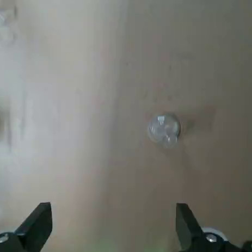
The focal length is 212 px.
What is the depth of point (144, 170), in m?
0.627
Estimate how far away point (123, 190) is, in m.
0.641
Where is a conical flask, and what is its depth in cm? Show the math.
Position in the image: (164, 128)
Edges: (150, 121), (179, 136)
Size in pixels = √((179 − 150)² + (136 − 121)²) = 33 px
Actual size ≈ 9.4 cm
Depth = focal length × actual size ÷ size in pixels = 212 × 9.4 ÷ 33 = 60.4 cm
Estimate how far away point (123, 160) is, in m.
0.627
